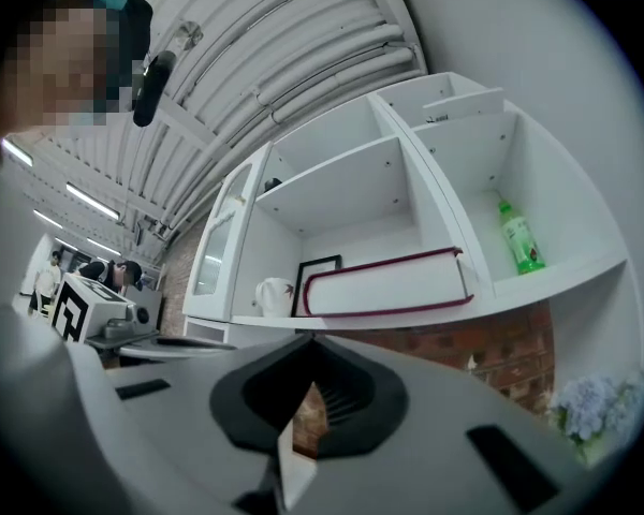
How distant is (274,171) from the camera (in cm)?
52.8

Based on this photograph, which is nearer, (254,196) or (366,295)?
(366,295)

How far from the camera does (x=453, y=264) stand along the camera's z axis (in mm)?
130

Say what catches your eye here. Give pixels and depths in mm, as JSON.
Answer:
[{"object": "book", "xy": [385, 284], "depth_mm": 158}]

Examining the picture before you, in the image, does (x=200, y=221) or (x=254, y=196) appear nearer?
(x=254, y=196)

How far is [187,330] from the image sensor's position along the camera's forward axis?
0.398 meters

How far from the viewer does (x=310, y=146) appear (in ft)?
1.821

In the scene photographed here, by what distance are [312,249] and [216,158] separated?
58.94 inches

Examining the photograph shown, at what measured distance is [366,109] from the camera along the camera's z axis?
1.383 ft

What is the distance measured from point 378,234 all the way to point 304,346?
1.386 feet

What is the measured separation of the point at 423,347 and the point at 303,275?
0.411 meters

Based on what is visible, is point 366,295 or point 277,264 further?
point 277,264

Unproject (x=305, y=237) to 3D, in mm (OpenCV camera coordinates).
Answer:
(-61, -73, 589)

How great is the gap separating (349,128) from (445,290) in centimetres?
60.8

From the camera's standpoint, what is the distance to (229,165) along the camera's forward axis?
121.6 centimetres

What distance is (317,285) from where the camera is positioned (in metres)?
0.194

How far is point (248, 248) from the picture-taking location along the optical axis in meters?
0.380

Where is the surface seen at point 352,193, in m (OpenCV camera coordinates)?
(0.078, -0.164, 0.396)
